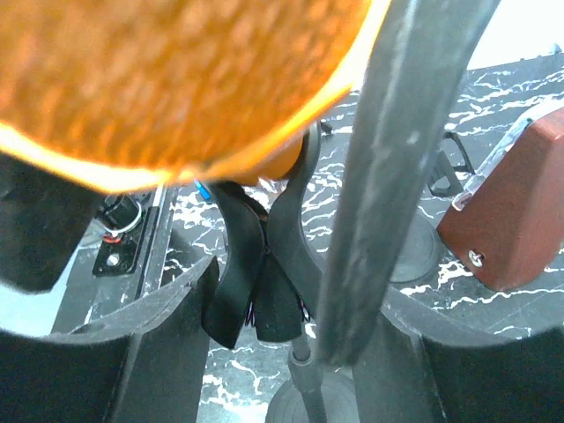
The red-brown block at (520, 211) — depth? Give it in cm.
31.7 cm
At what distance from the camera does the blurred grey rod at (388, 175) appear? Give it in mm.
41 mm
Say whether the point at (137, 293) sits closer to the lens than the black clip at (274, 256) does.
no
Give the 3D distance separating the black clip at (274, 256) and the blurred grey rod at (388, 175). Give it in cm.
7.7 cm
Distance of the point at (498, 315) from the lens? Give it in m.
0.383 m
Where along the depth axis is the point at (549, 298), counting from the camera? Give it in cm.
38.3 cm
